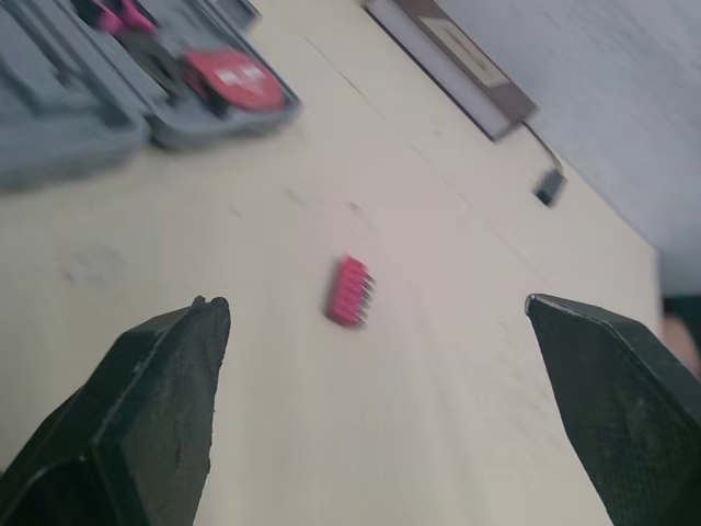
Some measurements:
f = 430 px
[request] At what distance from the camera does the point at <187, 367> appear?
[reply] Around 0.075 metres.
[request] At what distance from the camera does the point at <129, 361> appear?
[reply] Around 0.063 metres.
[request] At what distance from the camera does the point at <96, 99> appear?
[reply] Around 0.226 metres.
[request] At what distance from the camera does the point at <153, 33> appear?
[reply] Around 0.278 metres.
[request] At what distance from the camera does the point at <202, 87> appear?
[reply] Around 0.278 metres.
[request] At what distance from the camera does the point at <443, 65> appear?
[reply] Around 0.579 metres.
